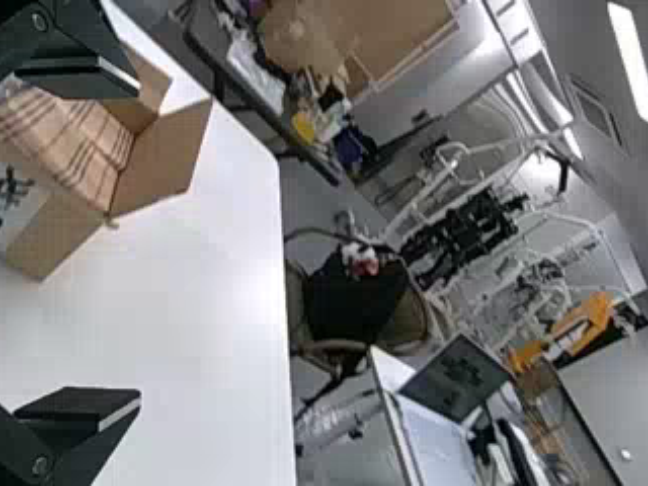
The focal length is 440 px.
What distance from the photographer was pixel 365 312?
4.790 ft

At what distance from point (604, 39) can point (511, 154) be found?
57.52 inches

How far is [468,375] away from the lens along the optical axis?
1166 millimetres

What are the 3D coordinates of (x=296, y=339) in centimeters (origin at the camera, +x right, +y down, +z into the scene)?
(-9.1, 32.5, 149.5)

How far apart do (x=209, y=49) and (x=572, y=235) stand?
19.743ft

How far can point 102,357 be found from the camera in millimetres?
417

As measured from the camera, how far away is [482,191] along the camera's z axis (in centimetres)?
302.6

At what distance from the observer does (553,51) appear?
191.64 inches

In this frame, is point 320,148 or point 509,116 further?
point 509,116

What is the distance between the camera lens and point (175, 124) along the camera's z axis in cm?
51.1

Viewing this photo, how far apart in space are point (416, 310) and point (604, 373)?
821.1cm

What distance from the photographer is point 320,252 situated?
310.8cm

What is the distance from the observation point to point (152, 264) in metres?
0.54

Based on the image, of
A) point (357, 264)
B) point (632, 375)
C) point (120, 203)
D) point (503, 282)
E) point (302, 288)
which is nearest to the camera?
point (120, 203)

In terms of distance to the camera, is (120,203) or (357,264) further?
(357,264)

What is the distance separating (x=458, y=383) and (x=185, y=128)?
994 millimetres

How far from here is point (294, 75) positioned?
1.90m

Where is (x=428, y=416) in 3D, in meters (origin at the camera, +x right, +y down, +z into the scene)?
(0.280, 0.464, 1.165)

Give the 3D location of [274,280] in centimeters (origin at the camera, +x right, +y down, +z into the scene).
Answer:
(-8.1, 6.2, 73.0)

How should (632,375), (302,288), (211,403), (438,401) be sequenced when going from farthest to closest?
(632,375)
(302,288)
(438,401)
(211,403)

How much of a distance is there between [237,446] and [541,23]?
18.321 ft

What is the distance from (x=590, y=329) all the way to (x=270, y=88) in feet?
18.75

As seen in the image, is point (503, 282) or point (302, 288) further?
point (503, 282)
